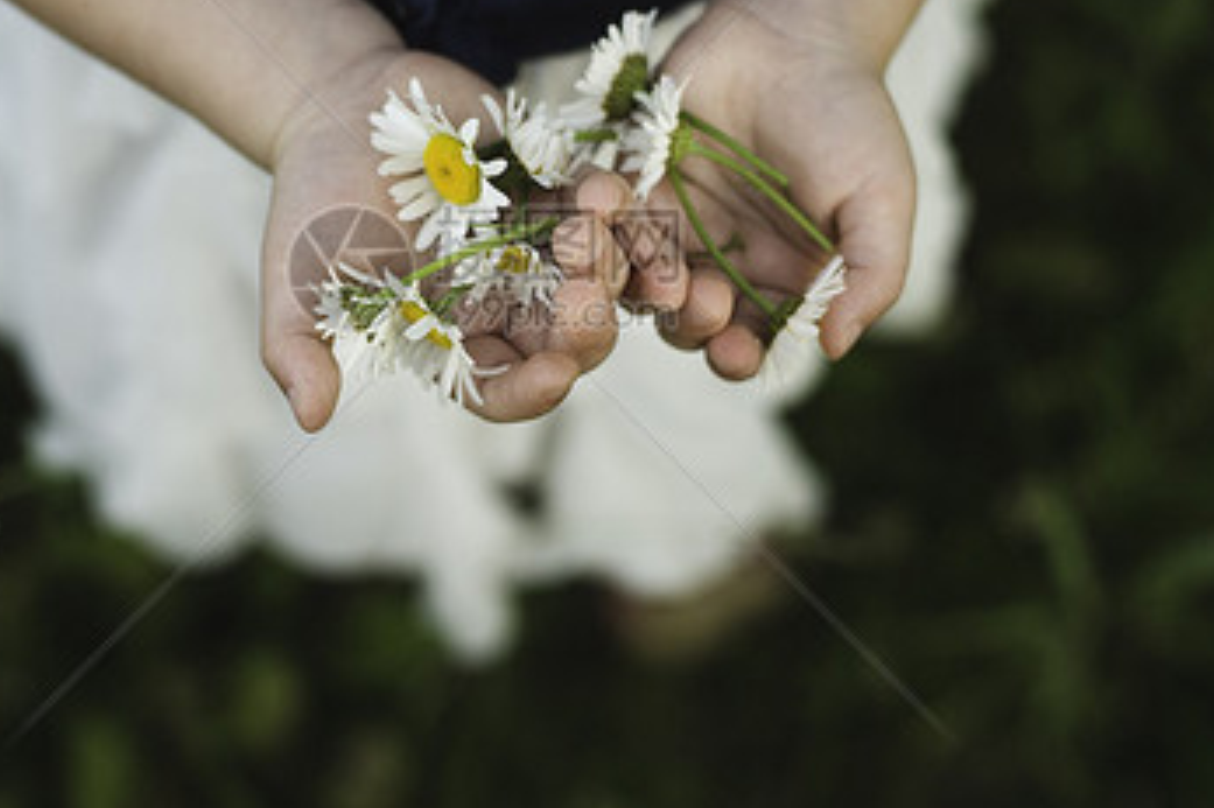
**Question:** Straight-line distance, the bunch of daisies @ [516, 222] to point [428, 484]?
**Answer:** Approximately 243 millimetres.

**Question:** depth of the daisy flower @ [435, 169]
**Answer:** 468 millimetres.

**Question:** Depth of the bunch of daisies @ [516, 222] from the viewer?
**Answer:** Maybe 478 millimetres.

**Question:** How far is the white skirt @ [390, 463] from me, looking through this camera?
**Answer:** I'd say 696 millimetres.

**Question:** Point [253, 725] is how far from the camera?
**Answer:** 781 millimetres from the camera.

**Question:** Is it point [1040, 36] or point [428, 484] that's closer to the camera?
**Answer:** point [428, 484]

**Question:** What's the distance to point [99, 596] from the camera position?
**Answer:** The camera is 806 millimetres from point [99, 596].

